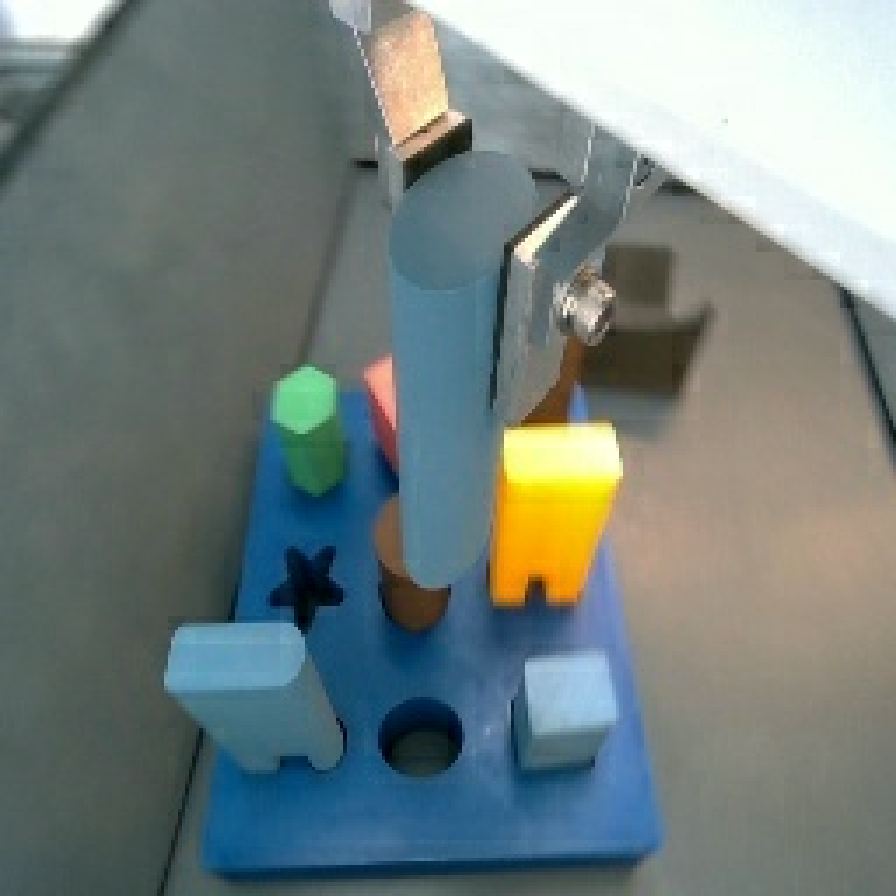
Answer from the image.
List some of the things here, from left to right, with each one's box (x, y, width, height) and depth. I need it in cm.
1. light blue rounded block: [164, 623, 179, 151]; 20.6 cm
2. blue shape sorting board: [203, 392, 459, 483]; 27.6 cm
3. green hexagonal block: [270, 368, 76, 129]; 32.7 cm
4. red block: [364, 357, 35, 119]; 33.9 cm
5. brown cylinder: [374, 497, 78, 133]; 30.1 cm
6. light blue rounded block: [388, 150, 148, 438]; 12.8 cm
7. yellow block: [490, 424, 133, 182]; 24.9 cm
8. light blue cube: [511, 651, 109, 119]; 24.9 cm

